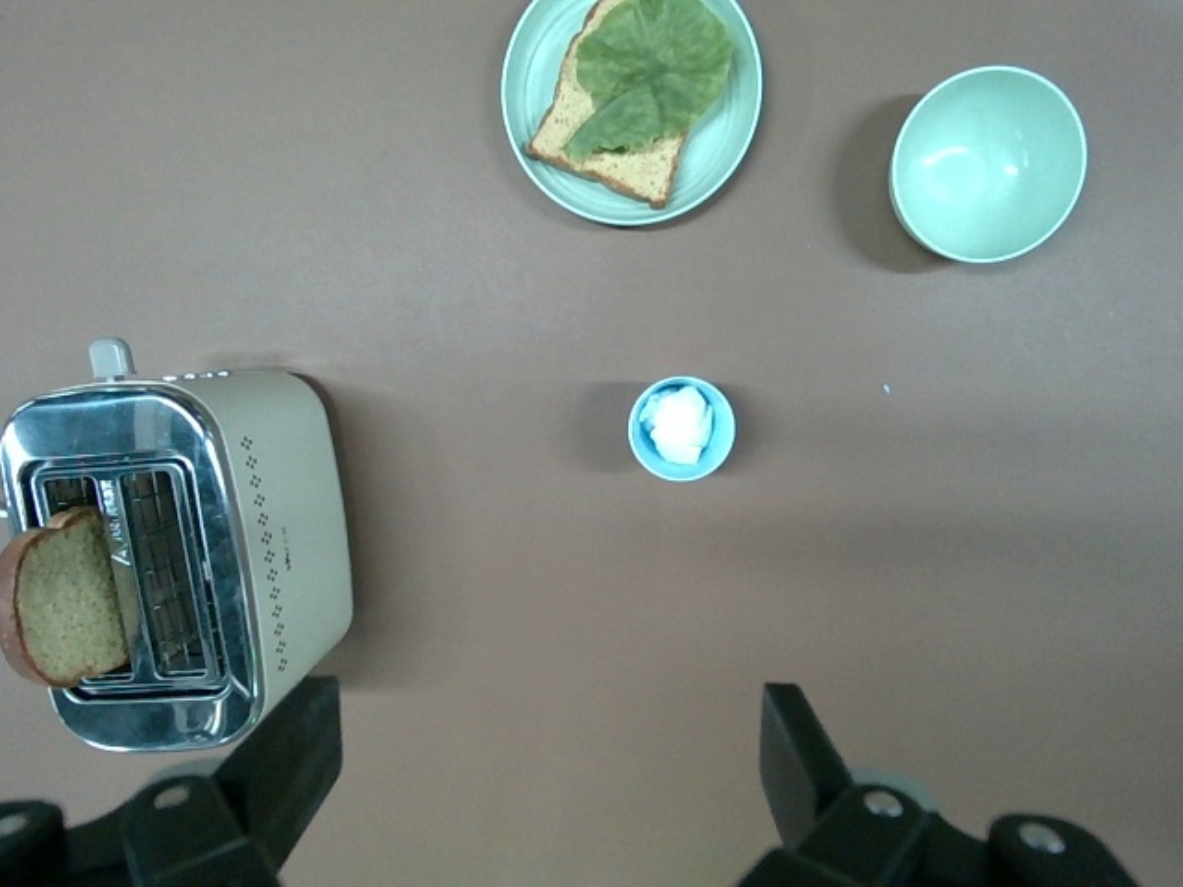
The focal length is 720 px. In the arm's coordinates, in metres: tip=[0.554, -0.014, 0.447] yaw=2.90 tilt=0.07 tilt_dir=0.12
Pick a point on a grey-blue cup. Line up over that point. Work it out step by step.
Grey-blue cup: at (682, 431)
Spot straight below the gripper: (620, 464)
Offset right in the picture ≈ 0.051 m
Offset up in the picture ≈ 0.030 m
Picture right, in the arm's axes = (cos(yaw), sin(yaw)) = (cos(2.90), sin(2.90)) = (-0.971, 0.239)
Picture up, in the arm's axes = (-sin(yaw), cos(yaw)) = (-0.239, -0.971)
Move = offset right · picture right + offset up · picture up = 0.051 · (-0.971, 0.239) + 0.030 · (-0.239, -0.971) = (-0.057, -0.017) m
Target = tip + move = (0.554, -0.014) + (-0.057, -0.017) = (0.497, -0.031) m
Distance to move = √((-0.057)² + (-0.017)²) = 0.059 m
Lined up already (within 0.02 m)? 0.059 ≥ 0.02, so no
